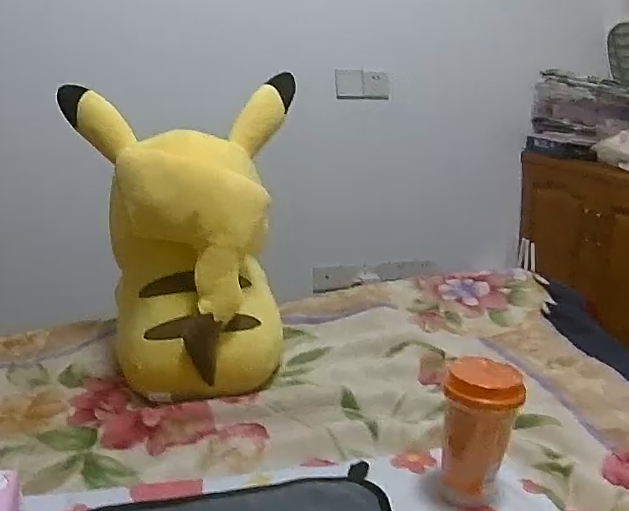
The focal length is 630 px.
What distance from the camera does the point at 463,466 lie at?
1.871ft

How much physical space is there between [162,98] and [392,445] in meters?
1.311

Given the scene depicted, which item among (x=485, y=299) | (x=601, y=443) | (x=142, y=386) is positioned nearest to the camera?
(x=601, y=443)

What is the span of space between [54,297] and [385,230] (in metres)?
1.048

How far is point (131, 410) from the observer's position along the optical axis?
2.505 feet

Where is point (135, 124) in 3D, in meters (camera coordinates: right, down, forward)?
(-0.491, -0.386, 1.703)

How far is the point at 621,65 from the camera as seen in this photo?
2009mm

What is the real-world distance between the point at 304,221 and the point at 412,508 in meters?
1.407

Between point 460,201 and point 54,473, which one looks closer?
point 54,473

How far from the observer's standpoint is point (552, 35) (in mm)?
2019

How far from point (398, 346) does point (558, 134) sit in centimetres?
127.1

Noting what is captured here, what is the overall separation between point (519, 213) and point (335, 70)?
818 mm

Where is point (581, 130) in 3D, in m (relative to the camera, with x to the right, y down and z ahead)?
(0.853, -0.429, 1.844)

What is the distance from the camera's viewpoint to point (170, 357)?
2.574 feet

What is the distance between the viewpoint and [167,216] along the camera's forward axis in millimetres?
757

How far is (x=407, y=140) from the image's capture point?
1969 millimetres

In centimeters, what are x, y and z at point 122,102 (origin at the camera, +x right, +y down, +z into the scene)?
(-51.9, -44.8, 167.7)

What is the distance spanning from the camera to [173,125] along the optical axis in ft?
5.705

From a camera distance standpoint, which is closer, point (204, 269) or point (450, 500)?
point (450, 500)

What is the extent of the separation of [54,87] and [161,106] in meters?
0.306

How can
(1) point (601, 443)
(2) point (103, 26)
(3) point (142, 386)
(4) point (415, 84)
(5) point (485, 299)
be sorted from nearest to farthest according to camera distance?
1. (1) point (601, 443)
2. (3) point (142, 386)
3. (5) point (485, 299)
4. (2) point (103, 26)
5. (4) point (415, 84)

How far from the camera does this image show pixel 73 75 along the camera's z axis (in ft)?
5.293

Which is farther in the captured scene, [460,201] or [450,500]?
[460,201]
